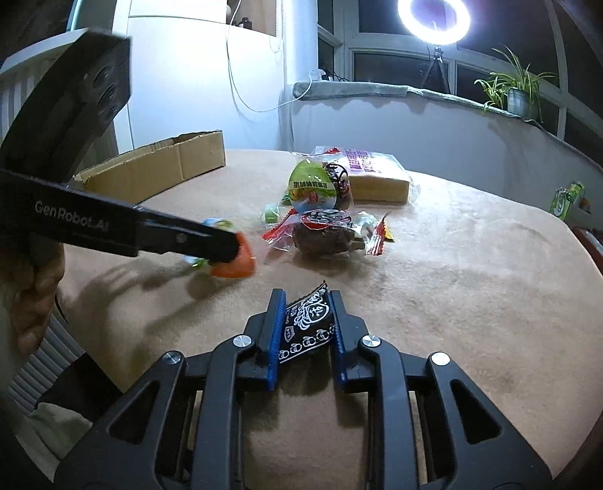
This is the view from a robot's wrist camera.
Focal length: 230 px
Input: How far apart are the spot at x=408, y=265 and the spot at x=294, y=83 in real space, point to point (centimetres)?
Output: Close to 86.2 cm.
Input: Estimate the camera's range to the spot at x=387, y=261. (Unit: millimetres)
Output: Depth: 160 mm.
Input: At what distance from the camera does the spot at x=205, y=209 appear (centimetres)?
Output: It's about 23.5 cm away.
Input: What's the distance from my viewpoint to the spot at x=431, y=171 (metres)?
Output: 0.689 m, roughly.
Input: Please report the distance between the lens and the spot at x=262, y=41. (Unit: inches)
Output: 22.9 in.
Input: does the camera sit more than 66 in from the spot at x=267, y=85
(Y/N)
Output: N.
